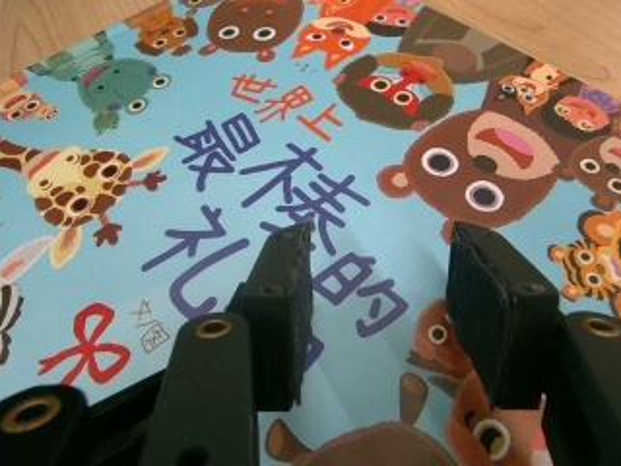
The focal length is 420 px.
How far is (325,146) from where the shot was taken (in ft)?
0.467

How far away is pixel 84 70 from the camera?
182 mm

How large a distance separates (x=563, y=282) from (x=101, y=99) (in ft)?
0.569

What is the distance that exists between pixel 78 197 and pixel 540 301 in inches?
5.53

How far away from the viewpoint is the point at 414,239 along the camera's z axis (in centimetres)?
11.9

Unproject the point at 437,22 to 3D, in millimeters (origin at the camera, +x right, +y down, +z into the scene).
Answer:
(53, -88, 171)

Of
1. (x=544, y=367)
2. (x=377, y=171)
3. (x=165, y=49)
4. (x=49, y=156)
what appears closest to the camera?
(x=544, y=367)

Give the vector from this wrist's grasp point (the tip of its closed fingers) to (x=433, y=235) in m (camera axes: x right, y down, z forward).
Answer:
(0.017, -0.006, 0.007)

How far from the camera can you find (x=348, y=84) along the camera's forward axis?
15.7 centimetres

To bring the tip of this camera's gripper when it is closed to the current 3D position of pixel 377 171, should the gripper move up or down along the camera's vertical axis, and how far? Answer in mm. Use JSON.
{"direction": "up", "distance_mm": 26}

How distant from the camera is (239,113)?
15.6 cm

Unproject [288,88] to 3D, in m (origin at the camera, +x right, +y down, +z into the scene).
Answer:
(-0.008, -0.054, 0.160)

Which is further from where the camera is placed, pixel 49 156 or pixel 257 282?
pixel 49 156

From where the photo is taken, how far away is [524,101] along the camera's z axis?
141 millimetres

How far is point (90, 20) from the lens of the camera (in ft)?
0.795

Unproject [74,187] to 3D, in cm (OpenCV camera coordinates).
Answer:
(-7.8, -1.5, 14.7)

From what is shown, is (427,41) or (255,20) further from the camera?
(255,20)

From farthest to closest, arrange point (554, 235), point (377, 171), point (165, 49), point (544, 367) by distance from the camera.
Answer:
point (165, 49)
point (377, 171)
point (554, 235)
point (544, 367)

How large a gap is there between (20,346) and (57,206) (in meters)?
0.046

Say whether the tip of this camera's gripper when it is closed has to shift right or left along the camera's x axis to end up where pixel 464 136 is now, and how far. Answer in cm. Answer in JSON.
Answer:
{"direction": "right", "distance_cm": 3.3}

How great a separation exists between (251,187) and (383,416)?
0.079 metres

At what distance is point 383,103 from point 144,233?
9.1 cm

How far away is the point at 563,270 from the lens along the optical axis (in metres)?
0.107

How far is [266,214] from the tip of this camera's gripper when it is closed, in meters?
0.039

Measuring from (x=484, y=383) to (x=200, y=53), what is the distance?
0.540ft

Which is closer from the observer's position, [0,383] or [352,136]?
[0,383]

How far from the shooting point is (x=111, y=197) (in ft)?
0.469
